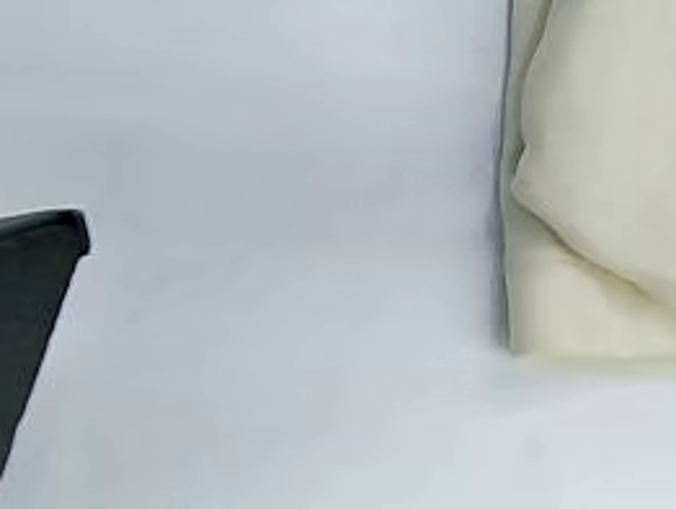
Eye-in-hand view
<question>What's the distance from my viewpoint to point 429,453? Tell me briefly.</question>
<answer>Estimated at 168 millimeters.</answer>
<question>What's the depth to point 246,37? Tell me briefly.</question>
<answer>It's 169 millimeters away.</answer>
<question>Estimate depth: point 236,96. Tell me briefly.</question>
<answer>It's about 168 millimeters away.</answer>
